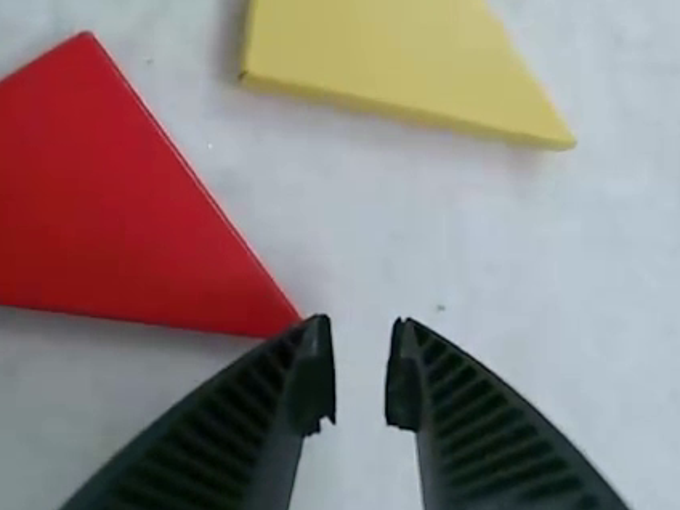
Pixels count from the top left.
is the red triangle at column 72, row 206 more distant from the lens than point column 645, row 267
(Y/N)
N
